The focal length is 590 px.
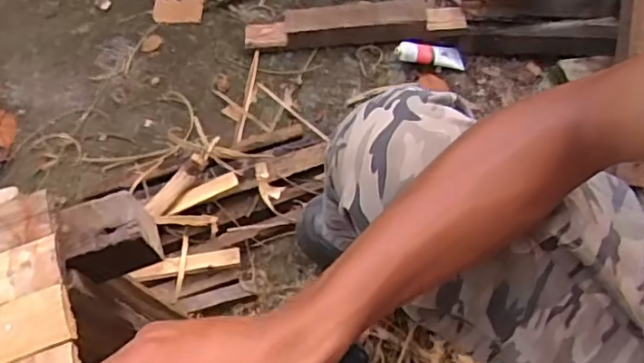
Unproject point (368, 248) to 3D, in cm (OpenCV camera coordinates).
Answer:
(2.7, 3.8, 33.7)

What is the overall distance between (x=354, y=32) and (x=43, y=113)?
57.6 centimetres

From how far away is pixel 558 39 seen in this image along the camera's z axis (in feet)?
3.670

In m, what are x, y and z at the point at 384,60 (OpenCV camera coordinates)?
(0.116, -0.227, 1.098)

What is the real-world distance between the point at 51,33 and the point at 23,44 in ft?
0.182

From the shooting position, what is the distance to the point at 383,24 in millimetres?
1074

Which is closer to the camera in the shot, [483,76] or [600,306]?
[600,306]

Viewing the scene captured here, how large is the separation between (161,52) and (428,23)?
1.652 ft

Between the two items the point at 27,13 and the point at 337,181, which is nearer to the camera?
the point at 337,181

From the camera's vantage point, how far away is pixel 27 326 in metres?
0.355

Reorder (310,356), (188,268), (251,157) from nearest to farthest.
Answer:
1. (310,356)
2. (188,268)
3. (251,157)

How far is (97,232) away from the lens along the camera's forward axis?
41.6cm

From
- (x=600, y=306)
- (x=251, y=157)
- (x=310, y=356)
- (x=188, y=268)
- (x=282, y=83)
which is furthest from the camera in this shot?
(x=282, y=83)

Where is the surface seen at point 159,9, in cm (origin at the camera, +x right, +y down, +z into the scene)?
(-31.9, -33.7, 114.9)

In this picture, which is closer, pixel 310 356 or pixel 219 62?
pixel 310 356

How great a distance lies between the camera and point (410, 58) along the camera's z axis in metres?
1.108

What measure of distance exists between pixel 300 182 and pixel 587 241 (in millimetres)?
559

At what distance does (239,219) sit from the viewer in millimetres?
918

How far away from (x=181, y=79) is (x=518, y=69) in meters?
0.644

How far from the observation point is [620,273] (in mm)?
442

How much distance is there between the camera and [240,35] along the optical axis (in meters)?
1.138

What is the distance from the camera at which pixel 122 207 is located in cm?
42.4

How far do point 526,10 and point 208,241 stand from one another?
2.379 feet
